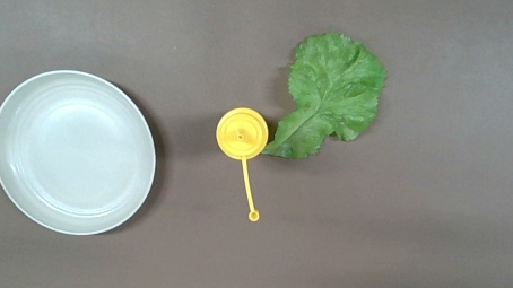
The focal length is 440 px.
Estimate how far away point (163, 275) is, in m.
0.583
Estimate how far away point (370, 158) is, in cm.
54.5
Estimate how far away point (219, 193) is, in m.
0.557
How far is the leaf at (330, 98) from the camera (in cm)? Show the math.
Real size ≈ 13.9 cm
Endpoints: (313, 153), (350, 39)
Apparent size = √((350 - 313)² + (153 - 39)²) = 120 px
Depth = focal length × real size / apparent size = 440 × 13.9 / 120 = 51.0 cm
